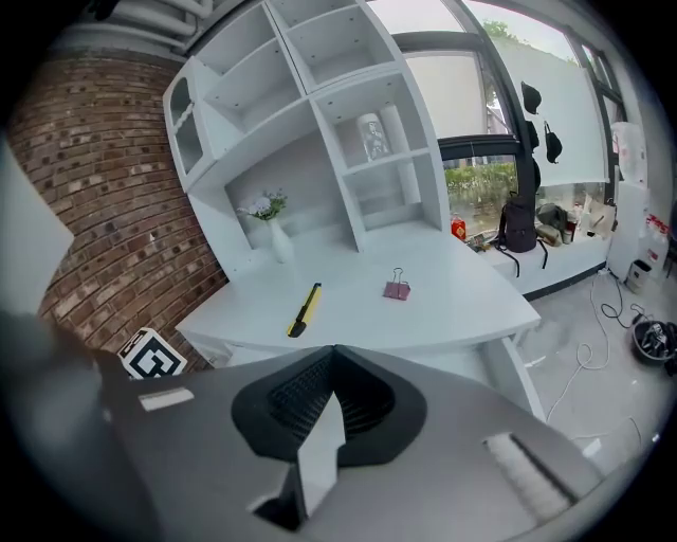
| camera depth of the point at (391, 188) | 26.8 inches. |
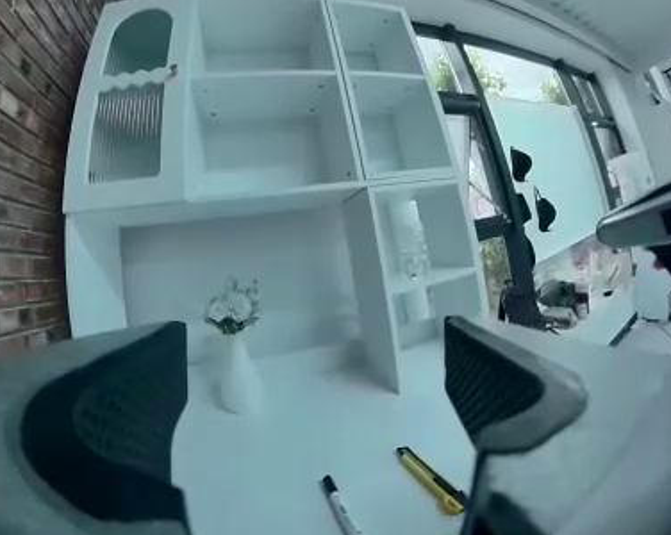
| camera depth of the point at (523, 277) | 60.2 inches. |
